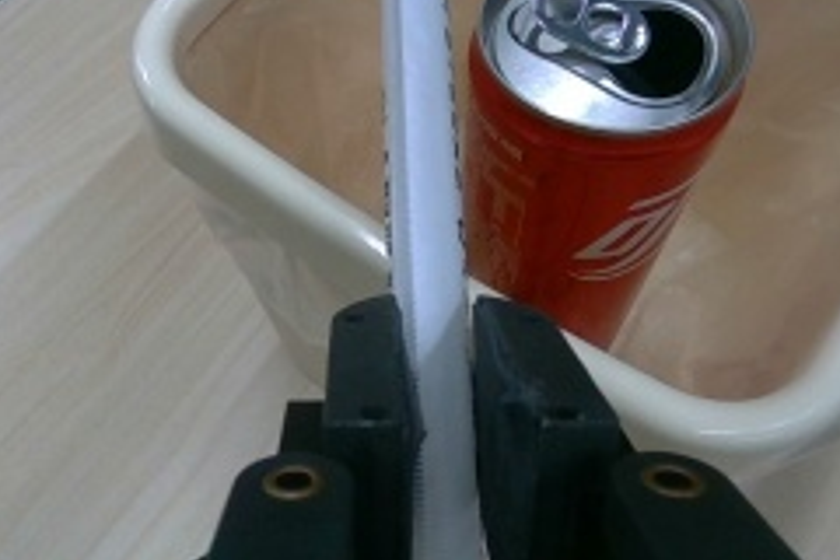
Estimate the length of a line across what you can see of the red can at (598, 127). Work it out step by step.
Real size ≈ 5.2 cm
Opposite edges: (470, 60), (694, 177)
Size in pixels = √((694 - 470)² + (177 - 60)²) = 253 px
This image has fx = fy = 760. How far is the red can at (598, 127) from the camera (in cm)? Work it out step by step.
Distance = focal length × real size / size in pixels = 760 × 5.2 / 253 = 15.6 cm
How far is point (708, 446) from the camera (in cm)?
12.3
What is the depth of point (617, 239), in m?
0.172
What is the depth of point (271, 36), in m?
0.194
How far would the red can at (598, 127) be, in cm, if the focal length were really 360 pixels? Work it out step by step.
Distance = focal length × real size / size in pixels = 360 × 5.2 / 253 = 7.4 cm
